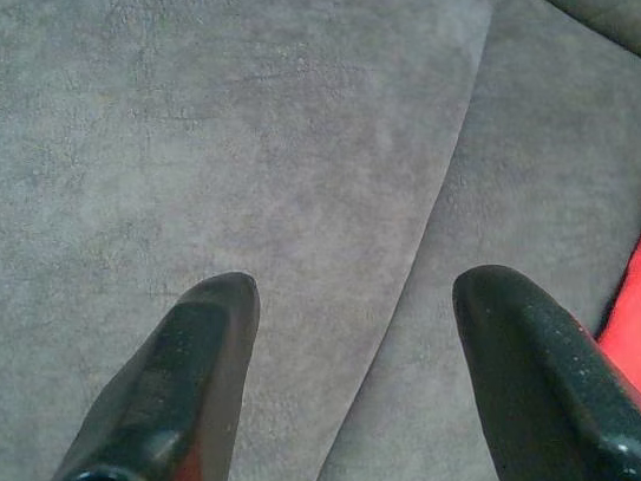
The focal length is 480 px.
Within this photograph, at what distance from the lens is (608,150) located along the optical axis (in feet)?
1.15

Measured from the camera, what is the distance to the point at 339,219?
27.4cm

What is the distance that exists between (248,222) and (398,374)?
0.407 feet

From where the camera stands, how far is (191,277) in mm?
240

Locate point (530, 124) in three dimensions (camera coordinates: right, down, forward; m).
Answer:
(0.150, -0.083, 0.342)

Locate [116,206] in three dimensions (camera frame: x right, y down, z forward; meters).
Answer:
(-0.099, -0.016, 0.229)

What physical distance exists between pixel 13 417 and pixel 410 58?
30.7cm

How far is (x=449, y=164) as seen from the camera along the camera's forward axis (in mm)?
315

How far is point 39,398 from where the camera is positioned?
0.22 metres

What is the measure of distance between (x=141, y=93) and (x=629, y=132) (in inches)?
13.65

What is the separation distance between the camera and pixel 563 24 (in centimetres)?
40.1

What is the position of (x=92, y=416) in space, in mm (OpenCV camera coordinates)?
(-29, 23, 60)

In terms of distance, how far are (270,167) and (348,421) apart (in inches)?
5.92

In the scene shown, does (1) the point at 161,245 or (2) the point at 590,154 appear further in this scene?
(2) the point at 590,154

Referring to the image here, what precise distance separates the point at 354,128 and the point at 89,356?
189 millimetres

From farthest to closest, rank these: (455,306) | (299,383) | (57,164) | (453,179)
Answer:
(453,179) > (299,383) > (57,164) > (455,306)

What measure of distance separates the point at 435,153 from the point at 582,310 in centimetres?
13.6

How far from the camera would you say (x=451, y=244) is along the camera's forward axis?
11.80 inches

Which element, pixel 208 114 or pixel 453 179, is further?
pixel 453 179

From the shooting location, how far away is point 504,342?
76 millimetres

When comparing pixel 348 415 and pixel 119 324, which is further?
pixel 348 415

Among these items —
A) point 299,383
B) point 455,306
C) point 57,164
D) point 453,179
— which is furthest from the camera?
point 453,179

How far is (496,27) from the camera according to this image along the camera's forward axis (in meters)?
0.38
